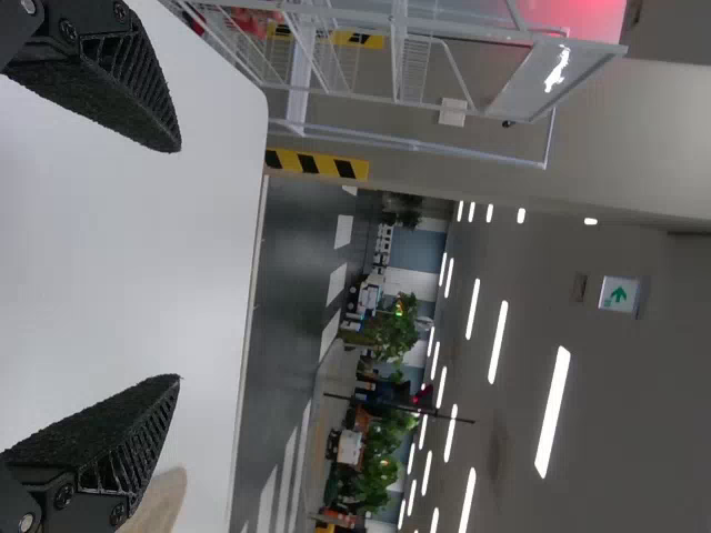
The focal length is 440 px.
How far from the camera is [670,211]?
1.989 m

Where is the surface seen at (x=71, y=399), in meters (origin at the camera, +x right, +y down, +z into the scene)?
(-0.203, 0.098, 0.309)

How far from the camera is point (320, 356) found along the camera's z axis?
7.124m

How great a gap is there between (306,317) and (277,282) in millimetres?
1671

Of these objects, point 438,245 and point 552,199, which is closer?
point 552,199

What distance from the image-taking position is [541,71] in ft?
3.970

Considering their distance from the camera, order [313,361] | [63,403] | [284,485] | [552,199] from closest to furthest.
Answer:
1. [63,403]
2. [552,199]
3. [284,485]
4. [313,361]

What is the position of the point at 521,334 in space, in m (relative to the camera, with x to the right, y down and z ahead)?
(2.151, 0.938, 5.614)

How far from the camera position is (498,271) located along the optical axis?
7.422 meters

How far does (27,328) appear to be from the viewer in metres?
0.262

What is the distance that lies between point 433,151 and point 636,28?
317.8 cm

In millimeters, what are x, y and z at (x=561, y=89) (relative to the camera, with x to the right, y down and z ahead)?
(624, -522, 1306)

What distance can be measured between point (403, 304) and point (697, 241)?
325.02 inches

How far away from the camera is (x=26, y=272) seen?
0.254 metres

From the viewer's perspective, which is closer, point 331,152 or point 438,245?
point 331,152

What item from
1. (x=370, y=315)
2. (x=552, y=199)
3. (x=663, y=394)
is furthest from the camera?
(x=370, y=315)

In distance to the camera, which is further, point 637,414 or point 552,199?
point 637,414

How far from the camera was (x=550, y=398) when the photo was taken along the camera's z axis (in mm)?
4222

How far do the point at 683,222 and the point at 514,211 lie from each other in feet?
16.076

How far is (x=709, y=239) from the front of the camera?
2406 millimetres

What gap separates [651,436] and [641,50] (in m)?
3.116

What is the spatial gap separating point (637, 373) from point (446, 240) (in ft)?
33.297

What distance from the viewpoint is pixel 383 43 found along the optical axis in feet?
6.770
